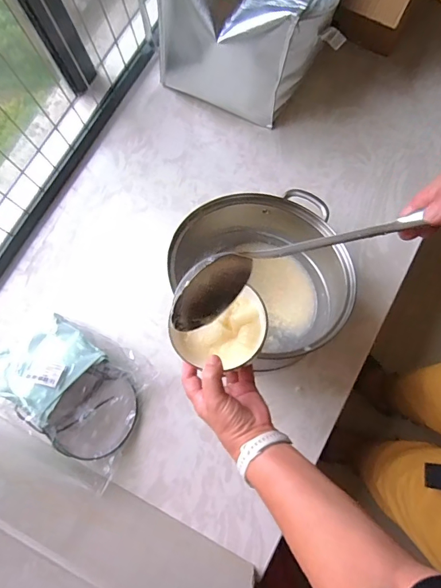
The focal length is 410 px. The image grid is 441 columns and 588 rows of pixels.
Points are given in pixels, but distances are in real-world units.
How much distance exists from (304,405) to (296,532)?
17.83 inches

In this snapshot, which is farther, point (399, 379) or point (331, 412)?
point (399, 379)

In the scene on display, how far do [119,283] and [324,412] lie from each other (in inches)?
19.55

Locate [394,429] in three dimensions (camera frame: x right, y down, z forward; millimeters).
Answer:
(531, 410, 1206)

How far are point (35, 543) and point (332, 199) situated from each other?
778 millimetres

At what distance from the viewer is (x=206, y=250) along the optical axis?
79.4 centimetres

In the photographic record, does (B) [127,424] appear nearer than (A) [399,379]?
Yes

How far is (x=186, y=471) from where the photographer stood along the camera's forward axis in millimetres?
784

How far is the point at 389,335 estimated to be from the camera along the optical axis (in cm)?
133.0

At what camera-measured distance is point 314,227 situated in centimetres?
72.7

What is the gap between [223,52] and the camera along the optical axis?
753 mm

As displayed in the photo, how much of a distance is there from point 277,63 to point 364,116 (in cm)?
26.1

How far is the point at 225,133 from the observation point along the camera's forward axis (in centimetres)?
91.7

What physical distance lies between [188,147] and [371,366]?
84.7 cm

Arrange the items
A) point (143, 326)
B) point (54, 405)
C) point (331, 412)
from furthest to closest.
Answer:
point (143, 326) > point (331, 412) > point (54, 405)

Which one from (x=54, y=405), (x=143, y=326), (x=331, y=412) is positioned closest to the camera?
(x=54, y=405)

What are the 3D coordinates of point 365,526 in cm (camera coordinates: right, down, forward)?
(12.3, 19.6, 33.6)

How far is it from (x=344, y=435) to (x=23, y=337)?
36.64 inches

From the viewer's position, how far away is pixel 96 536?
58.5 centimetres

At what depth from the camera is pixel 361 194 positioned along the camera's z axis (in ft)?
2.859

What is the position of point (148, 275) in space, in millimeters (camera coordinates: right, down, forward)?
(-149, -40, 890)

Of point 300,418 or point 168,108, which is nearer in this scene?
point 300,418

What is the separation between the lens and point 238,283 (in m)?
0.488
